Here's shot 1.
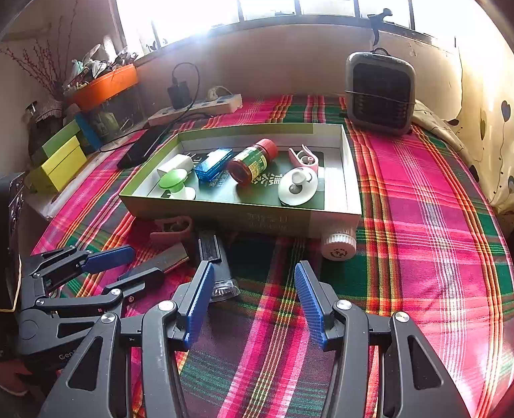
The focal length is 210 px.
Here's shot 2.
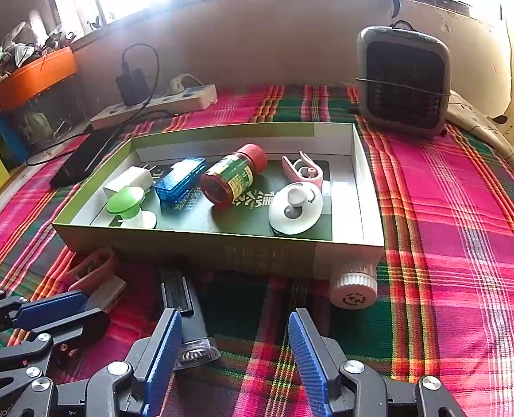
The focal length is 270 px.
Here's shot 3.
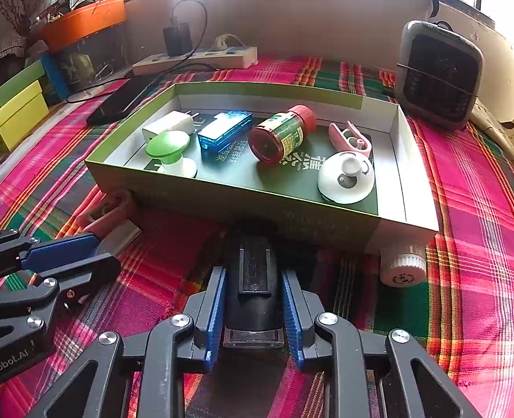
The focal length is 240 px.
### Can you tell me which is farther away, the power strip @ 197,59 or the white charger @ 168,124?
the power strip

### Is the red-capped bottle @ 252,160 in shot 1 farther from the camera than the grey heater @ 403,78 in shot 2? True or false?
false

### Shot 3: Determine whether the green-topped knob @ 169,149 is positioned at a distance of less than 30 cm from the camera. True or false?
true

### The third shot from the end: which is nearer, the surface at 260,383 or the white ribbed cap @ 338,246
the surface at 260,383

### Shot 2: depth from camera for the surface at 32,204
around 29.5 cm

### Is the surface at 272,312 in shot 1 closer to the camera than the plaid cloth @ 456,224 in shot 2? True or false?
true

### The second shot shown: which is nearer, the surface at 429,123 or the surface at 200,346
the surface at 200,346

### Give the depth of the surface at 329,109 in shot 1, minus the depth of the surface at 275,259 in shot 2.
21.5 cm

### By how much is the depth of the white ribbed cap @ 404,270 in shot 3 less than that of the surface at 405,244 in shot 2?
6.8 cm

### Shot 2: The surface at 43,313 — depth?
around 12.5 cm

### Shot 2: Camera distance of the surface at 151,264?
around 18.2 cm

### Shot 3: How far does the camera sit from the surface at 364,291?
around 12.0 cm

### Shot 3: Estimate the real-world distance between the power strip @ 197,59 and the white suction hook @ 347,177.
around 36.8 cm

